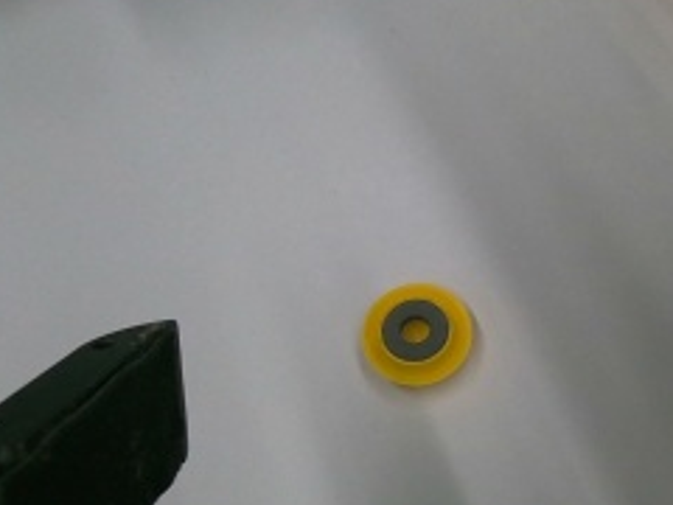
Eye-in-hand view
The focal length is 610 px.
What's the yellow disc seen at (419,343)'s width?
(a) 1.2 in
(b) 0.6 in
a
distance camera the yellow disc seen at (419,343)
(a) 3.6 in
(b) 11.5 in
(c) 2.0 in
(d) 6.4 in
d
